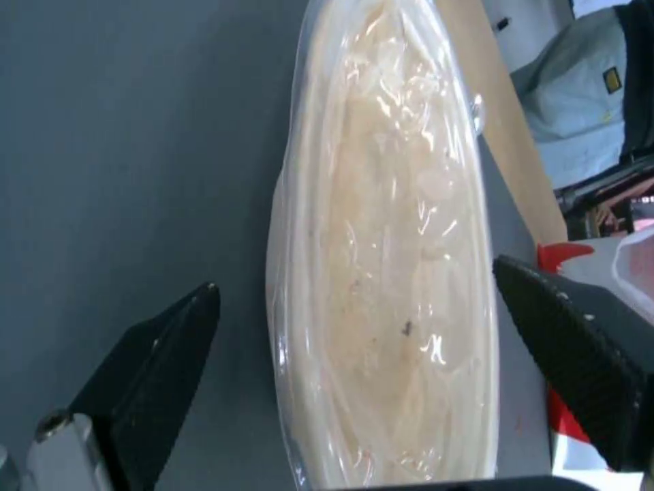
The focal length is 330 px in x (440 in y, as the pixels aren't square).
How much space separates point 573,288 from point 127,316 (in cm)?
13.4

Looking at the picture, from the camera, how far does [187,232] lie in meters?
0.127

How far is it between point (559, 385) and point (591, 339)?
17 millimetres

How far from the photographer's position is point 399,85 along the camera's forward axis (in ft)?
0.588

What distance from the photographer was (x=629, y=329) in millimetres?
77

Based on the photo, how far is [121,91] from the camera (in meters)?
0.117

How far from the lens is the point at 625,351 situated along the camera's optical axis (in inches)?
2.82

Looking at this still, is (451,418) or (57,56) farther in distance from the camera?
(451,418)

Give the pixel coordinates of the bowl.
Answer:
(381,273)

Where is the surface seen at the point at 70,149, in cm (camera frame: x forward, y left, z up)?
(10.4, 8.1, 2.5)

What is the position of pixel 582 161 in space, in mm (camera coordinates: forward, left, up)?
(1000, -777, 210)

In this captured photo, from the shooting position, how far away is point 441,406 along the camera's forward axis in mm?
160

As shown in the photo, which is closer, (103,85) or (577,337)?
(577,337)

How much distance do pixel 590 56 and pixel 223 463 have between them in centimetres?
121.0

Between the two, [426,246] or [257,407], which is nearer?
[257,407]

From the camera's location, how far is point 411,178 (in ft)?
0.591

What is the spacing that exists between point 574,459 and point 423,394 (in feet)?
1.306

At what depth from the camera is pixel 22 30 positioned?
0.100 m
